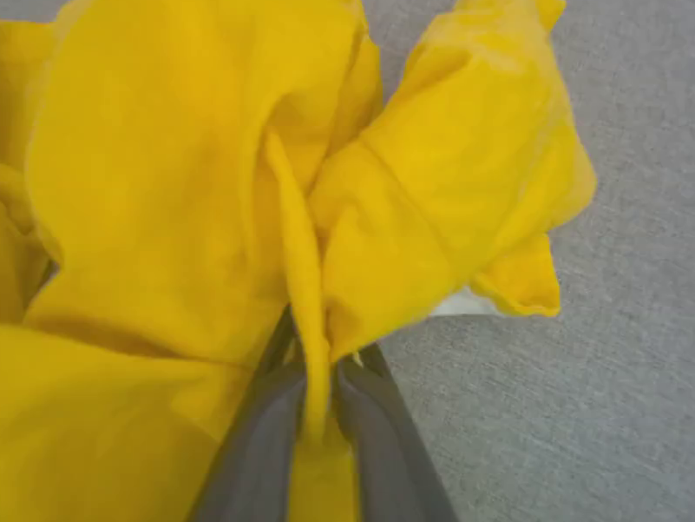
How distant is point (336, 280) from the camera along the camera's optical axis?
0.089 metres

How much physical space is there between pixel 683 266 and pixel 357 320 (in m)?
0.120

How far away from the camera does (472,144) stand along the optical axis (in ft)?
0.296

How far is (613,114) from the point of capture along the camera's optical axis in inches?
6.26

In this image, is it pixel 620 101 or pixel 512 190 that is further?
pixel 620 101

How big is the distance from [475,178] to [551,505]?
10.1 centimetres

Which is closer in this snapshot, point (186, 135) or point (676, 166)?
point (186, 135)

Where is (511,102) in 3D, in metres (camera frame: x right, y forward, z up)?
(0.033, 0.091, 0.032)

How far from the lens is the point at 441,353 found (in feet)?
0.444

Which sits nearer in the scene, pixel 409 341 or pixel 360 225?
pixel 360 225

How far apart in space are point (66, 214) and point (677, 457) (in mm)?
179

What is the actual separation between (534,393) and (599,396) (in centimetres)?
1.9

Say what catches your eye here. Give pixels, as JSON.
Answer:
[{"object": "crumpled yellow garment", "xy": [167, 221]}]

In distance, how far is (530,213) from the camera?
10.3 centimetres

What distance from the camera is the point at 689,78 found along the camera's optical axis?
16.5cm

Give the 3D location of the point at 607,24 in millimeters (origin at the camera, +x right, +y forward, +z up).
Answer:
(99, 170, 90)

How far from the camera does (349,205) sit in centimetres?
9.1

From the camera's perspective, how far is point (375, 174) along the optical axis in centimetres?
9.0
